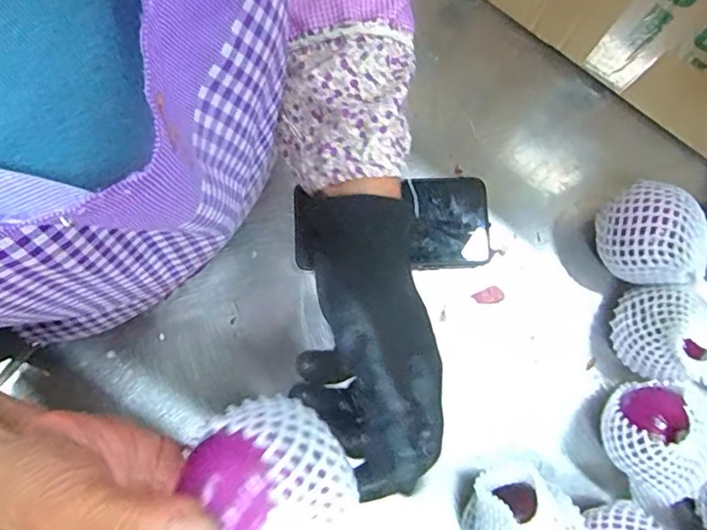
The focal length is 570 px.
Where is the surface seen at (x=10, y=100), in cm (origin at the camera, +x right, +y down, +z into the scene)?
(-10.6, -5.1, 17.6)

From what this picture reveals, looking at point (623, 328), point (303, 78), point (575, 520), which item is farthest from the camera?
point (623, 328)

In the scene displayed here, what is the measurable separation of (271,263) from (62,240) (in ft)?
0.869

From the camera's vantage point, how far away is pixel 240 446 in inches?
10.25

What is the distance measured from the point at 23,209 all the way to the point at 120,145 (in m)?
0.041

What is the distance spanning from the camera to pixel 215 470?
261 millimetres

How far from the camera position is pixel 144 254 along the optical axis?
296 millimetres

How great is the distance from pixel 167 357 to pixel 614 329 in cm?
37.0

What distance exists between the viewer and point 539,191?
1.690 ft

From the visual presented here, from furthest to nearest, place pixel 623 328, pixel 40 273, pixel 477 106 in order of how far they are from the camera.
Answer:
1. pixel 477 106
2. pixel 623 328
3. pixel 40 273

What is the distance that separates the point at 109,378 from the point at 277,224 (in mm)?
186

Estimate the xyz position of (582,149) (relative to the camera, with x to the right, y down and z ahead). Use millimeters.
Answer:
(217, -109, 532)

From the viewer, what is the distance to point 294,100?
0.305 meters

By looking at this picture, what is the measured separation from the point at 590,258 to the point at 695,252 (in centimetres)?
9.0

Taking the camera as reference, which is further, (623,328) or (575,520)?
(623,328)

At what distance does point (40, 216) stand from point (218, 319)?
0.276 metres

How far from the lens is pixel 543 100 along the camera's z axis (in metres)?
0.535

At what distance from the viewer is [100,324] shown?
0.421 metres

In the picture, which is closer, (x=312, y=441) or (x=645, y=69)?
(x=312, y=441)

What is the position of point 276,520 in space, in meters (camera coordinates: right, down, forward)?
(-0.034, 0.113, 0.254)

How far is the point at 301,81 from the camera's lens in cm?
29.7

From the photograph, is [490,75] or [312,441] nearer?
[312,441]

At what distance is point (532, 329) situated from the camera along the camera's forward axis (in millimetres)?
486
